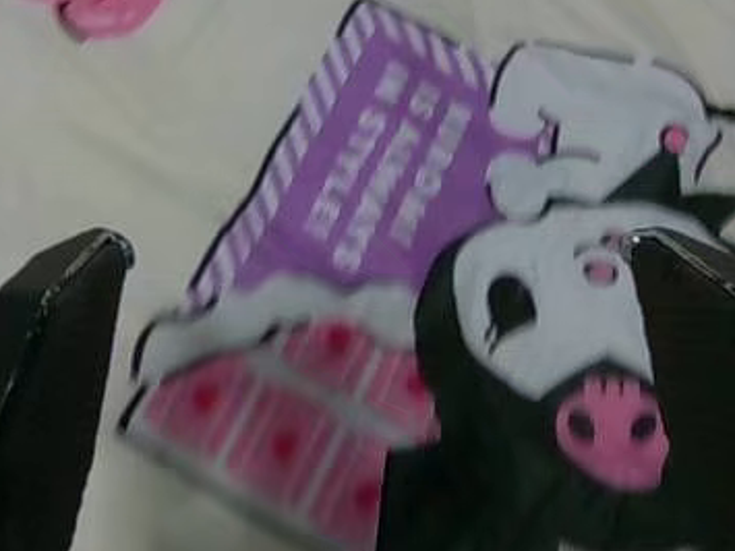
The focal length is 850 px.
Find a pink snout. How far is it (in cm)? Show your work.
Pixel: (609, 423)
Opposite edges: (611, 375), (611, 487)
Span in the image = 487 − 375 = 112 px
Actual span ≈ 3.5 cm
Depth = focal length × actual span ÷ span in the image = 850 × 3.5 ÷ 112 = 26.6 cm
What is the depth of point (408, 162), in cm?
29.9
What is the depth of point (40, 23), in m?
0.320
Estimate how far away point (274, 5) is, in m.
0.329
